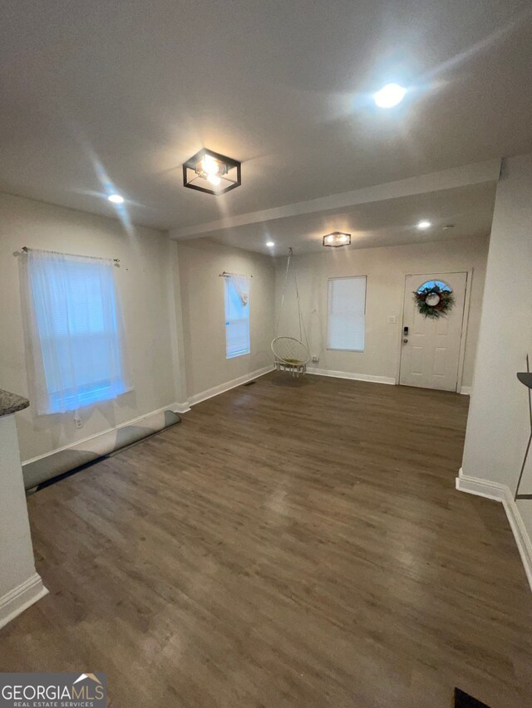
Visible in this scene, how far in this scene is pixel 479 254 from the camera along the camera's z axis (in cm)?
446

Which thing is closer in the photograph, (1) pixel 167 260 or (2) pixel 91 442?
(2) pixel 91 442

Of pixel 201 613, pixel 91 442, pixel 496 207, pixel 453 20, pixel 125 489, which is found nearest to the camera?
pixel 453 20

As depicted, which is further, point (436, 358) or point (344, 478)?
point (436, 358)

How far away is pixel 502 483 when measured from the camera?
2316mm

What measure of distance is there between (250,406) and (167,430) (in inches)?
50.6

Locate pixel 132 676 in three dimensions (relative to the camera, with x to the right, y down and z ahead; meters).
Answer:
(-0.57, 1.38, 1.23)

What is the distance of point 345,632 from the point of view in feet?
4.59

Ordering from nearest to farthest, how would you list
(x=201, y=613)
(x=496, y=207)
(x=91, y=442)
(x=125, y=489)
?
(x=201, y=613)
(x=496, y=207)
(x=125, y=489)
(x=91, y=442)

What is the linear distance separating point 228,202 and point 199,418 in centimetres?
272

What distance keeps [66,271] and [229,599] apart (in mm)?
3118

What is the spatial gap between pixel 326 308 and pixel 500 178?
12.9 feet

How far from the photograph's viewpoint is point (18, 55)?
3.75ft

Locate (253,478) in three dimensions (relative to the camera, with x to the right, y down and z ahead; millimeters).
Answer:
(-118, 1142, 2641)

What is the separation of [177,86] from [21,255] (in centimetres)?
225

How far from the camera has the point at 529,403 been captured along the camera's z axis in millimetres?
1998

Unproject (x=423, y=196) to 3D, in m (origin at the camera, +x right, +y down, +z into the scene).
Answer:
(1.30, -1.31, 2.38)

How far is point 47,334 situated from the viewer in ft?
9.11

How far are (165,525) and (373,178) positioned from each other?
3.12 meters

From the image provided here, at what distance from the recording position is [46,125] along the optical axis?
1590mm

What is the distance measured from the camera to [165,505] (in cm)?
230

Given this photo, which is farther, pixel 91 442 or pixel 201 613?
pixel 91 442

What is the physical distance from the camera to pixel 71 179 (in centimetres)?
226
